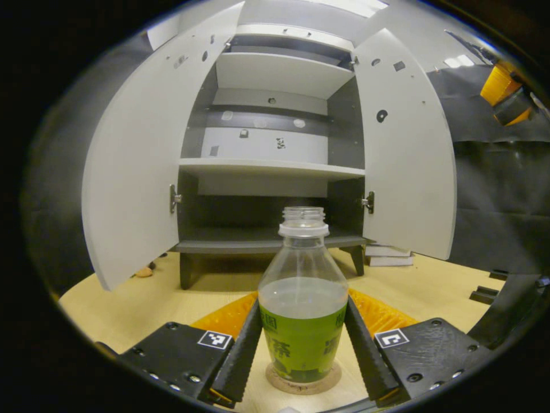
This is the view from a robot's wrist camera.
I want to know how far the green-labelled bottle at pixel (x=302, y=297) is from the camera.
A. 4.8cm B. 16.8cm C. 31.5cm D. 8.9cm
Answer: D.
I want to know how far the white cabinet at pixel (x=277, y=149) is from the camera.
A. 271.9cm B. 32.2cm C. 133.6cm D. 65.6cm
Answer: D.
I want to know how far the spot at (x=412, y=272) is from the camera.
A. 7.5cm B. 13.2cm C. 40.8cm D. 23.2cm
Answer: C.
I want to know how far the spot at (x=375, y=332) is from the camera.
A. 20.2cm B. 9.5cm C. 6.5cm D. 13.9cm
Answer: C.
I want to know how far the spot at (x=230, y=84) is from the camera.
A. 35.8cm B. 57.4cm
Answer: B.
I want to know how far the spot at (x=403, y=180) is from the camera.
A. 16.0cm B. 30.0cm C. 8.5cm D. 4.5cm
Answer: B.
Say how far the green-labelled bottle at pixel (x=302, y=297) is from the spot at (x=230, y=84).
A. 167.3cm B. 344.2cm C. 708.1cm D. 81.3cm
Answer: D.
